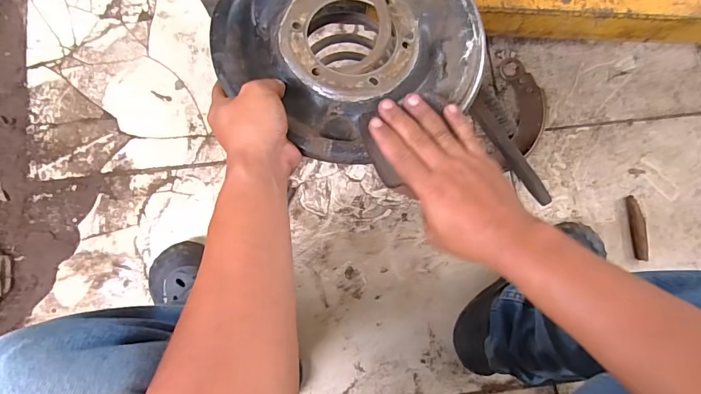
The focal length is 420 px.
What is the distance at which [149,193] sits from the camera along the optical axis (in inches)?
27.58

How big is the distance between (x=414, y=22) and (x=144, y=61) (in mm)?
519

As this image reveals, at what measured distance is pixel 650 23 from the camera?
23.07 inches

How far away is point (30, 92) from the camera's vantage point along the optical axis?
71.4 cm

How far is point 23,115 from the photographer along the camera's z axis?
0.717 metres

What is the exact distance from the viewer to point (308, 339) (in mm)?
665

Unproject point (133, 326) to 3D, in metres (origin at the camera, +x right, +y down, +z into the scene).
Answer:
(-0.150, 0.088, 0.303)

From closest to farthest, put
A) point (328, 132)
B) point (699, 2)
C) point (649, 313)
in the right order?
point (649, 313) → point (328, 132) → point (699, 2)

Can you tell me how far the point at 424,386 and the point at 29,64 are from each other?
841 millimetres

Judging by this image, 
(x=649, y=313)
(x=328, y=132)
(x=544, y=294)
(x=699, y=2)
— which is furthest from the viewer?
(x=699, y=2)

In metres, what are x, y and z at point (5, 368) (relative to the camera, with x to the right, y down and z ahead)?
(-0.179, 0.088, 0.231)

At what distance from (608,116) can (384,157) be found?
0.564 m

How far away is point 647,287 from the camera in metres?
0.279

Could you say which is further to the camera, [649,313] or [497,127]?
[497,127]

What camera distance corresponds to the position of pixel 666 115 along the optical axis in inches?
28.75

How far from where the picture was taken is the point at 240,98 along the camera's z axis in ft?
1.157

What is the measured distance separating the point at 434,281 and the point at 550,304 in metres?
0.382

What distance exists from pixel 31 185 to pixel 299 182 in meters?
0.432

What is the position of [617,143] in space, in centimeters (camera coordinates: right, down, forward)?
(47.0, -9.5, 72.5)

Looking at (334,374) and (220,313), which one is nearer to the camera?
(220,313)

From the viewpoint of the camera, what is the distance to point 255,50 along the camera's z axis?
1.388 feet

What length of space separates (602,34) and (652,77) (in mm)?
197

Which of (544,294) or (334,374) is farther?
(334,374)
